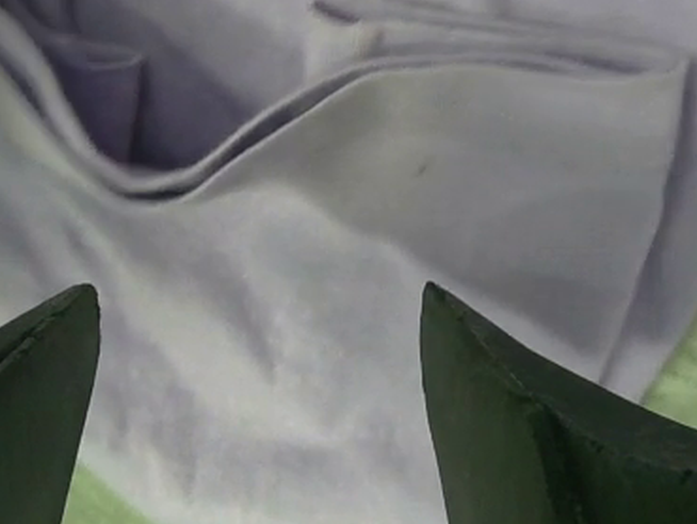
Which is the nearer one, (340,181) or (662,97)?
(662,97)

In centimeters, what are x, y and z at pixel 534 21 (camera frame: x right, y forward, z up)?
(3.6, 14.6, 4.7)

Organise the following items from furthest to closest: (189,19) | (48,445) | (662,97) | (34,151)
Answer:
1. (34,151)
2. (189,19)
3. (662,97)
4. (48,445)

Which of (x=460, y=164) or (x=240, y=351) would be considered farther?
(x=240, y=351)

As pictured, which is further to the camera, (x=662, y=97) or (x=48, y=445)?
(x=662, y=97)

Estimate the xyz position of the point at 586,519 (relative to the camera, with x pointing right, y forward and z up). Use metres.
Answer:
(0.021, 0.069, -0.023)

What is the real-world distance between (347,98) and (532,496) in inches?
3.79

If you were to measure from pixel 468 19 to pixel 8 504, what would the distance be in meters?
0.12

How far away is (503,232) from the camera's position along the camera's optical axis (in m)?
0.16

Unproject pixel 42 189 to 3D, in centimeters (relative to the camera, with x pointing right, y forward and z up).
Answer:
(-9.4, 21.9, 2.2)

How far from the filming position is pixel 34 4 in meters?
0.19

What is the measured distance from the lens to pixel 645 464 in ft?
0.21

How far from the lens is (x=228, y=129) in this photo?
18.9cm

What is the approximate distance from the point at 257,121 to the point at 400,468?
3.74 inches

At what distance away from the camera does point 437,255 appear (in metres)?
0.17

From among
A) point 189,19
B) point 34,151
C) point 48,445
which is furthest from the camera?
point 34,151

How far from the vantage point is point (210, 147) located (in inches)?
7.67

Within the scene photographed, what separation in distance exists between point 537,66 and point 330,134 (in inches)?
1.80

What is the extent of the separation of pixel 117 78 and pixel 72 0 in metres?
0.03

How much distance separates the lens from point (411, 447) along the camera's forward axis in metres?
0.19

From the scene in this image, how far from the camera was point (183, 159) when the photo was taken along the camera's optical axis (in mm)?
201

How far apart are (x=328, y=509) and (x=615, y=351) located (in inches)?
3.51

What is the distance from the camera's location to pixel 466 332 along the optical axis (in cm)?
11.5
